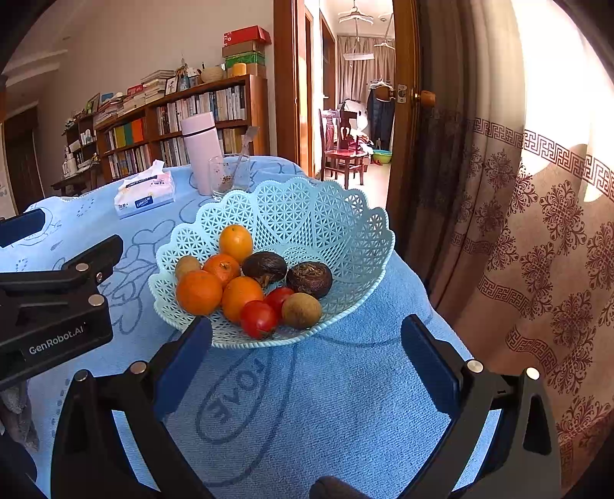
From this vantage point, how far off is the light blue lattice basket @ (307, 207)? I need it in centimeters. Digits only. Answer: 27.2
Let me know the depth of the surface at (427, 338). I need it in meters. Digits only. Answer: 0.083
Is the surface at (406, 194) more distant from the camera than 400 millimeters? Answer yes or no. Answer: yes
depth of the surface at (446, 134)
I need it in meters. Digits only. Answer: 0.728
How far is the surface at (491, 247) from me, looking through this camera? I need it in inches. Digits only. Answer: 25.3
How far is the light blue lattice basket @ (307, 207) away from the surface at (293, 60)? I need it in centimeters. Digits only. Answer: 130.5
